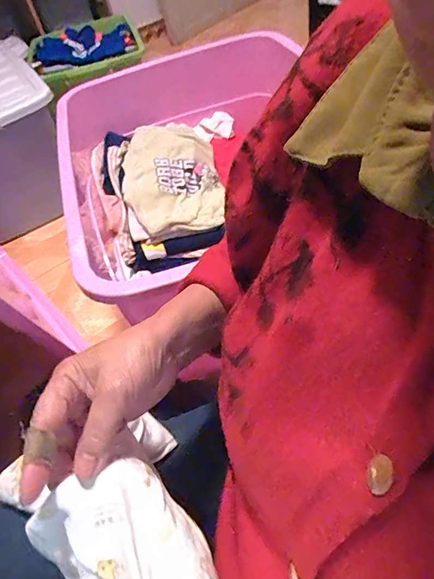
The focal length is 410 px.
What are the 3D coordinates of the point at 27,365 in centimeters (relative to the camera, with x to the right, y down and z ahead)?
(-32.2, 12.9, 70.4)

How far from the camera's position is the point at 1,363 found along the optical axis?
67.5cm

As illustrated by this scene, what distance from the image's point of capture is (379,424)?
0.166 m

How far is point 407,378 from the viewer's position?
158mm

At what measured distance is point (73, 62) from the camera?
160.5 centimetres

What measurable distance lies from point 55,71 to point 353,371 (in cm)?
180.2

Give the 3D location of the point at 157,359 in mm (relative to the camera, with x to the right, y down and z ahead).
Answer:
(-42, 50, 295)

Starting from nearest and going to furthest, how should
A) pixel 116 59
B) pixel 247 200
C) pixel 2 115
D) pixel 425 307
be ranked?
1. pixel 425 307
2. pixel 247 200
3. pixel 2 115
4. pixel 116 59

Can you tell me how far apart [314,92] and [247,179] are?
5.9 centimetres

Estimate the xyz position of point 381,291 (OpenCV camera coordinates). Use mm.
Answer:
(67, 1, 168)

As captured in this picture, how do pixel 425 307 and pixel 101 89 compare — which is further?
pixel 101 89

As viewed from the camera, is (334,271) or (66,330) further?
(66,330)

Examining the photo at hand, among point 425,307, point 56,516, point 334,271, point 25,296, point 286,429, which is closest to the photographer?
point 425,307

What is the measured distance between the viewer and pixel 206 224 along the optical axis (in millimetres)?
910

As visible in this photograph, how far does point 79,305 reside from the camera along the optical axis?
1167mm

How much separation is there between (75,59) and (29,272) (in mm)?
902

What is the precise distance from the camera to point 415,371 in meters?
0.156

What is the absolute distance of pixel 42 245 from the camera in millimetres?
1415

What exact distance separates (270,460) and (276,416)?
0.079 feet

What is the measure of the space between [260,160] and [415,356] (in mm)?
132

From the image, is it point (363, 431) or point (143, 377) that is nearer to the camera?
point (363, 431)

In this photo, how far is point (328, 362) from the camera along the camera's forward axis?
0.617 feet

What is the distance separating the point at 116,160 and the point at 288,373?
3.108 ft
